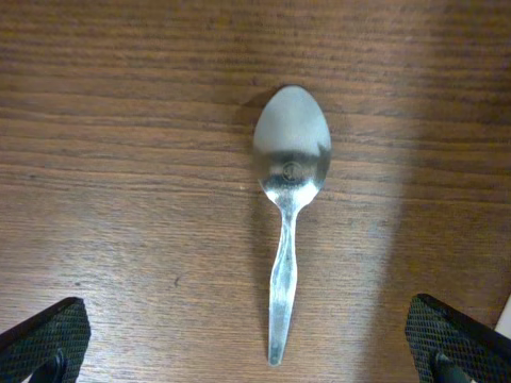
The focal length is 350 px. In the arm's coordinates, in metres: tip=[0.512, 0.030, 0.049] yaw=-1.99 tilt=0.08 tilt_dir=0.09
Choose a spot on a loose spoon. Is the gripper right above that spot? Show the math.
Loose spoon: at (283, 245)
Where the gripper would land: (253, 221)
Error right in the image ~ 0.013 m
Error up in the image ~ -0.007 m
Image right, in the arm's axes = (cos(yaw), sin(yaw)) = (cos(-1.99), sin(-1.99)) = (-0.407, -0.913)
Image up, in the arm's axes = (-sin(yaw), cos(yaw)) = (0.913, -0.407)
Move = error right * image right + error up * image up = 0.013 * (-0.407, -0.913) + (-0.007) * (0.913, -0.407) = (-0.012, -0.009) m
Goal = tip + move = (0.512, 0.030) + (-0.012, -0.009) = (0.500, 0.021) m
Length of the move = sqrt((-0.012)**2 + (-0.009)**2) = 0.015 m
Lined up (within 0.02 m)? 0.015 < 0.02, so yes
